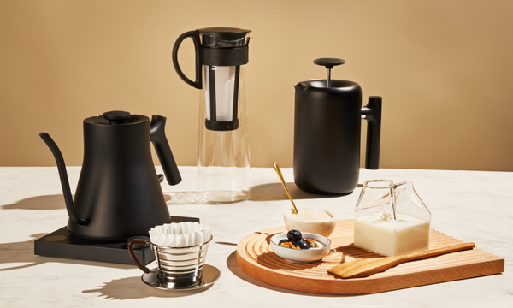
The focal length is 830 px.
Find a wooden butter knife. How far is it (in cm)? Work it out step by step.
Position in the image: (387, 262)
Edges: (329, 272), (474, 245)
Size in the image = √((474 - 329)² + (272 - 245)²) = 147 px
True size ≈ 20.0 cm
Depth = focal length · true size / size in the image = 830 · 20.0 / 147 = 112.9 cm
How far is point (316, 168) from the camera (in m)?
1.536
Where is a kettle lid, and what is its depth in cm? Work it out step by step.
Position in the image: (116, 118)
Edges: (84, 120), (147, 117)
Size in the image = √((147 - 84)² + (120 - 117)²) = 63 px
True size ≈ 9.2 cm
Depth = focal length · true size / size in the image = 830 · 9.2 / 63 = 121.2 cm
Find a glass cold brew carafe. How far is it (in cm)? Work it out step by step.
Position in the image: (221, 113)
Edges: (215, 27), (226, 202)
Size in the image = √((226 - 215)² + (202 - 27)²) = 175 px
True size ≈ 31.2 cm
Depth = focal length · true size / size in the image = 830 · 31.2 / 175 = 148.0 cm
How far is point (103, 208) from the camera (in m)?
1.196
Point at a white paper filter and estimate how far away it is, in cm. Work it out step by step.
Position in the image: (179, 234)
Edges: (150, 236), (210, 233)
Size in the image = √((210 - 150)² + (236 - 233)²) = 60 px
True size ≈ 8.2 cm
Depth = focal length · true size / size in the image = 830 · 8.2 / 60 = 113.4 cm
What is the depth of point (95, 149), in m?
1.206
